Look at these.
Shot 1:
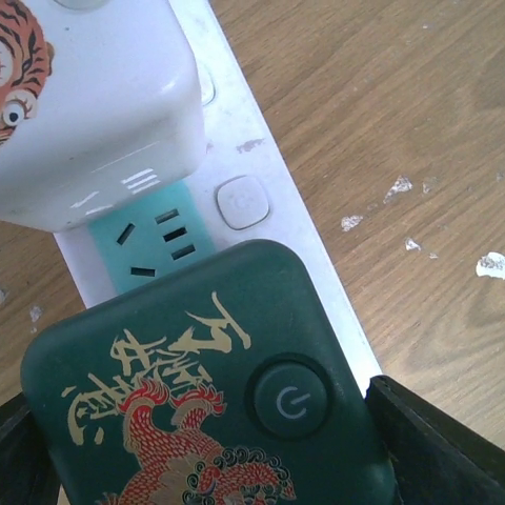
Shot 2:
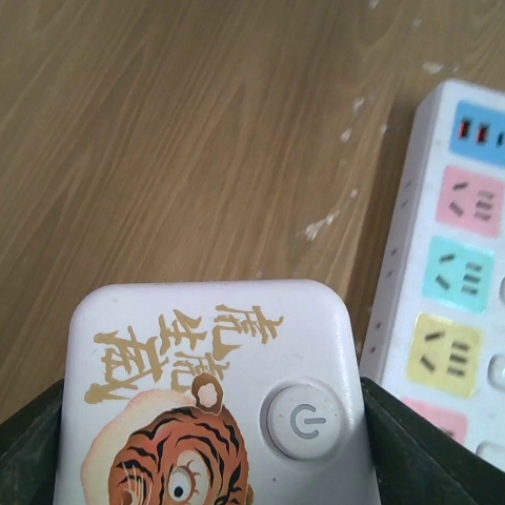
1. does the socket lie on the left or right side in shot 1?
left
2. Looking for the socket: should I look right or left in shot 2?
right
